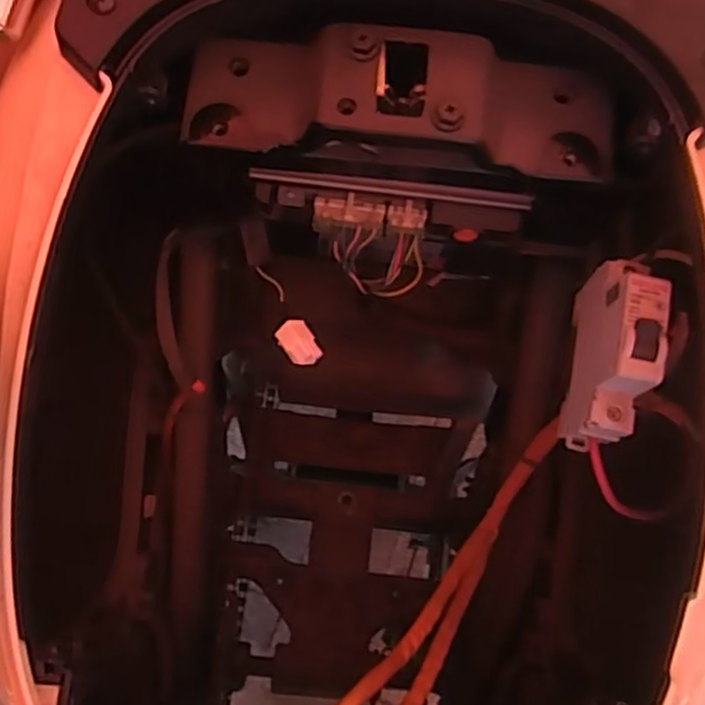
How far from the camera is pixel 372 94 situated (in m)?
0.288

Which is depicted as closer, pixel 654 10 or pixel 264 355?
pixel 654 10

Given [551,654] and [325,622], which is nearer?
[551,654]

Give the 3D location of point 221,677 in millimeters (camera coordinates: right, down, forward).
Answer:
(-106, 262, 572)

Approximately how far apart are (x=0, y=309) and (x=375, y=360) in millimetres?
367

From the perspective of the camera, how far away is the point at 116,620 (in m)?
0.438

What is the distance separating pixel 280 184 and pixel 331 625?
1.242ft

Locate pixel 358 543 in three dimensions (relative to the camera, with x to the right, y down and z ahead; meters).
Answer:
(0.005, 0.161, 0.599)

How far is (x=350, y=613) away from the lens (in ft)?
1.921

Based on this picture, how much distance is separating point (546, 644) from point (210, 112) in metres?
0.371

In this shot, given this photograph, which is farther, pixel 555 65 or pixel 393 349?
pixel 393 349

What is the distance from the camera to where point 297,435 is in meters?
0.661

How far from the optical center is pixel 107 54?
26.2 centimetres

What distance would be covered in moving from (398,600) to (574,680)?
0.610ft

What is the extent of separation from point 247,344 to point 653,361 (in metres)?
0.360

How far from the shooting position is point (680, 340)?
0.377 metres

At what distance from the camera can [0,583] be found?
0.253 m

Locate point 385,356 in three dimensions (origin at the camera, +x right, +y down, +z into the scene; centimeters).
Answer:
(2.7, 0.3, 59.0)

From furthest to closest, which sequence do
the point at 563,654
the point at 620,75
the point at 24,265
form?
the point at 563,654
the point at 620,75
the point at 24,265

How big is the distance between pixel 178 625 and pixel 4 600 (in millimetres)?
289

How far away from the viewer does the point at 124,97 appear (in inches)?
10.72

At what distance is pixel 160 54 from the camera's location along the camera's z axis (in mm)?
275

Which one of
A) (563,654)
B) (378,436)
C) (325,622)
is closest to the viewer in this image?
(563,654)
